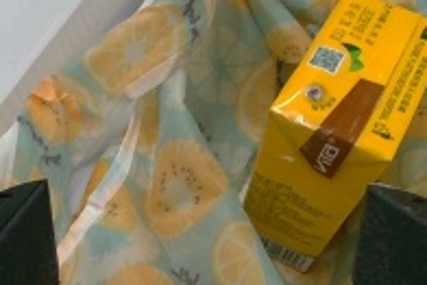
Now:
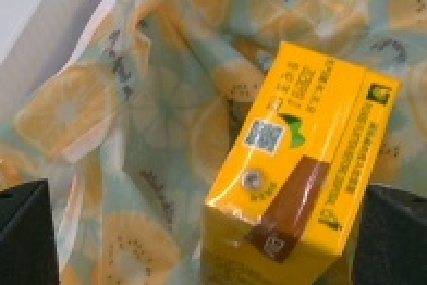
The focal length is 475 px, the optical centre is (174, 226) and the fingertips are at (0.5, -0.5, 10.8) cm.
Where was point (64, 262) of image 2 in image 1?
[118, 184]
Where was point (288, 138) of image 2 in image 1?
[348, 63]
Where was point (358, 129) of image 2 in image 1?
[411, 61]
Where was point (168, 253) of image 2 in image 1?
[218, 182]
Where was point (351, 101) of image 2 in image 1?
[406, 39]
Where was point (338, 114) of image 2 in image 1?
[394, 48]
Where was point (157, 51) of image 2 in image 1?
[220, 8]
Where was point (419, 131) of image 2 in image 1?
out of view
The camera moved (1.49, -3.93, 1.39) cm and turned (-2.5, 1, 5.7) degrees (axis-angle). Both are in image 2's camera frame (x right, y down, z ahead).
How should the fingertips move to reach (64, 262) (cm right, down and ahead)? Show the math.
In image 1: (118, 184)
Lens distortion: small
Without the rotation = (118, 184) rotated by (2.5, -1, -5.7) degrees = (104, 169)
Shift in y = 169 - 262 = -93 px
Pixels from centre = 169 - 226 = -57 px
Depth = (focal length × move down - pixels from centre × move ahead) / shift = (475 × (-3.93) - (-57) × 1.39) / (-93) = (-1866.75 - (-79.23)) / (-93) = -1787.52 / (-93) = 19.2 cm
Right of the camera = (x - centre x) × depth / focal length = (64 - 174) × 19.2 / 475 = -4.4 cm
Down from the camera = (y - centre y) × depth / focal length = (262 - 226) × 19.2 / 475 = 1.5 cm
Offset = (right, down, depth) - fingertips = (-4.4, 1.5, 19.2) - (0.5, -0.5, 10.8) = (-4.9, 2.0, 8.4) cm
Would the fingertips close on that exact spot? no
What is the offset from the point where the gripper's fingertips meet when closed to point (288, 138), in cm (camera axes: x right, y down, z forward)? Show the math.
In image 1: (348, 63)
Lens distortion: small
Without the rotation = (348, 63) rotated by (2.5, -1, -5.7) degrees = (323, 24)
Shift in y = 24 - 138 = -114 px
Pixels from centre = 24 - 226 = -202 px
Depth = (focal length × move down - pixels from centre × move ahead) / shift = (475 × (-3.93) - (-202) × 1.39) / (-114) = (-1866.75 - (-280.78)) / (-114) = -1585.97 / (-114) = 13.9 cm
Right of the camera = (x - centre x) × depth / focal length = (288 - 174) × 13.9 / 475 = 3.3 cm
Down from the camera = (y - centre y) × depth / focal length = (138 - 226) × 13.9 / 475 = -2.6 cm
Offset = (right, down, depth) - fingertips = (3.3, -2.6, 13.9) - (0.5, -0.5, 10.8) = (2.8, -2.1, 3.1) cm
Would the fingertips close on that exact spot? no
